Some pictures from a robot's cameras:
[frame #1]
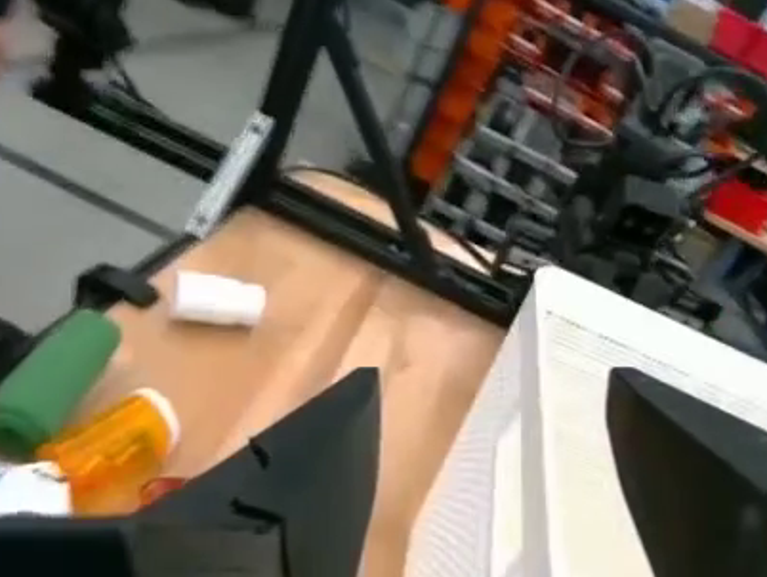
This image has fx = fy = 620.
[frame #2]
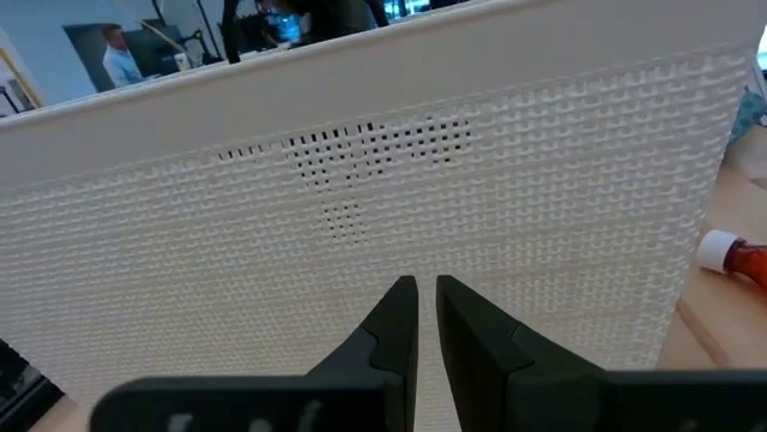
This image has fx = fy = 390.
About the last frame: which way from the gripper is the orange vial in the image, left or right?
right

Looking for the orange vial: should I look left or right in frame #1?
left

